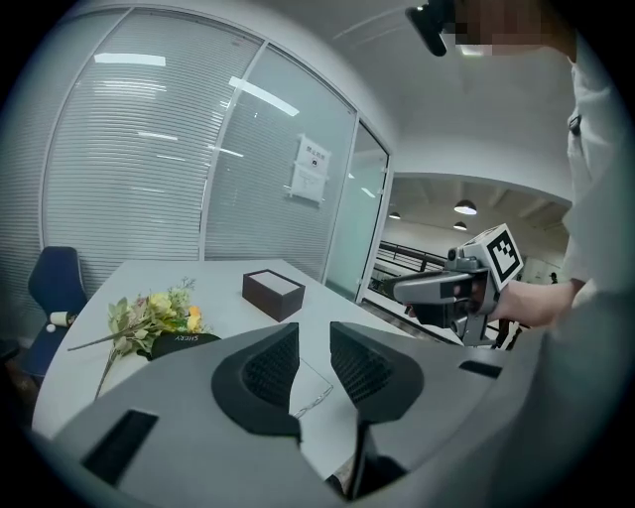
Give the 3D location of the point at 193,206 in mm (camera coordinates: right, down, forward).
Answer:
(-694, -251, 690)

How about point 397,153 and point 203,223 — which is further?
point 397,153

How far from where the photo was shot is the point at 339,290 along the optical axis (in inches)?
85.48

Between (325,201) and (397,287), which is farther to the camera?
(325,201)

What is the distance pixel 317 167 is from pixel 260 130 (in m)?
0.554

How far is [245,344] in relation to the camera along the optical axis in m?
0.070

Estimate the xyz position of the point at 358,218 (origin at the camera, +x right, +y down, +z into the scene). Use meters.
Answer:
(0.582, -0.447, 1.995)

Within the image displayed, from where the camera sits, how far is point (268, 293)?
0.465 metres

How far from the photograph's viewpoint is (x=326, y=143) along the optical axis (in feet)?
3.886

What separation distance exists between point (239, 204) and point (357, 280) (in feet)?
6.876

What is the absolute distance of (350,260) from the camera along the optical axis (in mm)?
2114

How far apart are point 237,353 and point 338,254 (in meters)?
1.842

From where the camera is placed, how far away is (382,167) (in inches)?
83.42

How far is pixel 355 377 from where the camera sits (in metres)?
0.073

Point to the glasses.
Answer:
[317, 402]

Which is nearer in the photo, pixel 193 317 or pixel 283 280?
pixel 193 317

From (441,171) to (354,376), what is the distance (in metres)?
2.744

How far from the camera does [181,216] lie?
65.6 centimetres
